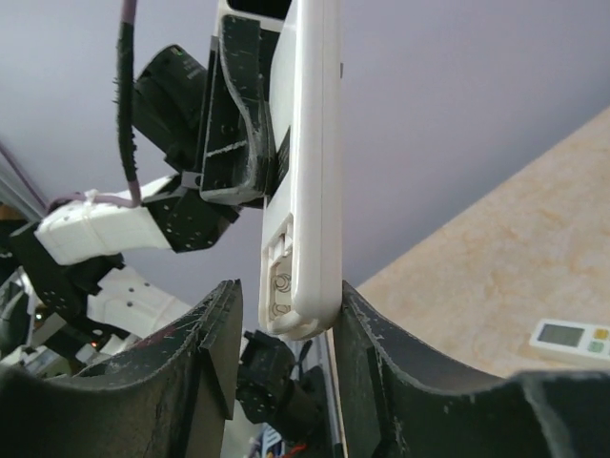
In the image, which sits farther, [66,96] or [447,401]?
[66,96]

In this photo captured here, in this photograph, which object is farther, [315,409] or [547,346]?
[315,409]

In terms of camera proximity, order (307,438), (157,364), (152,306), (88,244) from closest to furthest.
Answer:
(157,364) → (88,244) → (152,306) → (307,438)

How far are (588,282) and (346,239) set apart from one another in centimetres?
42.0

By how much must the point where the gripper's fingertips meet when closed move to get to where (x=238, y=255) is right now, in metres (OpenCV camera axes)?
(-0.121, 0.029, 0.647)

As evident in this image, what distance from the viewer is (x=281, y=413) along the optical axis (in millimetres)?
510

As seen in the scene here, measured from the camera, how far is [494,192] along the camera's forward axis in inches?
27.60

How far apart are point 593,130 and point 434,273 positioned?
334 mm

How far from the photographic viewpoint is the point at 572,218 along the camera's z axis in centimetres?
52.9

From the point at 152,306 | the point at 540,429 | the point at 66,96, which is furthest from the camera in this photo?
the point at 66,96

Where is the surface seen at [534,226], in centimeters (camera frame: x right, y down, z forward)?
(31.3, -0.3, 56.7)

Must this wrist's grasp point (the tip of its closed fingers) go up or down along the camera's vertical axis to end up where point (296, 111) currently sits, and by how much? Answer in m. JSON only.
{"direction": "up", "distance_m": 0.061}

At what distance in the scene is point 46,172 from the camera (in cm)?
73.6

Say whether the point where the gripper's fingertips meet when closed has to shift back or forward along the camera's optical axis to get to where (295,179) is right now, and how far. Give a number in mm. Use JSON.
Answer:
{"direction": "back", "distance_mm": 20}

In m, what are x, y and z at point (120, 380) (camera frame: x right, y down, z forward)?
(-0.029, 0.024, 0.063)

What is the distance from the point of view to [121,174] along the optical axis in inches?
29.17

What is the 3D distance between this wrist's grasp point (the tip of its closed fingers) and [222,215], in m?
0.220

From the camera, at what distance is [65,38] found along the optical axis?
0.661 metres

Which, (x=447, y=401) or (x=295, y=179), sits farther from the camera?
(x=295, y=179)

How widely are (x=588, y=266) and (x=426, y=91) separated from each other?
1.267ft

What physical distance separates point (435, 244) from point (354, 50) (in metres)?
0.350

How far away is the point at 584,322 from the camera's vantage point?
0.388m

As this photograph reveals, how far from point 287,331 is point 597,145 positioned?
66.4 centimetres

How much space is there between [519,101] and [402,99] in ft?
0.673

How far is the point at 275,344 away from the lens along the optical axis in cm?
52.4

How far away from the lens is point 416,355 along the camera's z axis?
0.270 feet

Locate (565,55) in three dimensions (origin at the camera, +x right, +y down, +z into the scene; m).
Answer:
(0.436, -0.290, 0.695)
